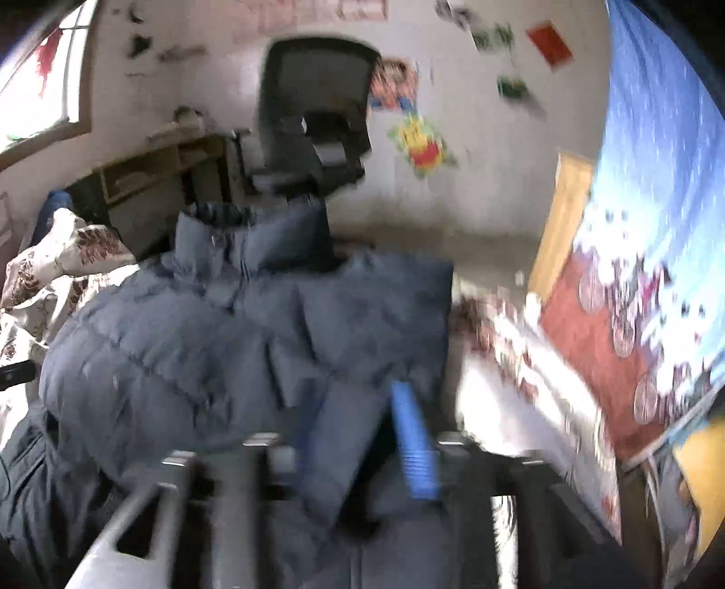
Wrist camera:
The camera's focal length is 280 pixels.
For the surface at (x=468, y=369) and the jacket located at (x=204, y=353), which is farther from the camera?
surface at (x=468, y=369)
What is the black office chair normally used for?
It is normally used for sitting on, often at a desk.
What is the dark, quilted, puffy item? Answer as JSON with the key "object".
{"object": "jacket"}
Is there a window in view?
Yes, at the upper left.
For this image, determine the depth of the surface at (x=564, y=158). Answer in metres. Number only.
0.770
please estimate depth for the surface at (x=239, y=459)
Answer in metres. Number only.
0.067
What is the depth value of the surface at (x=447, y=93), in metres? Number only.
1.184
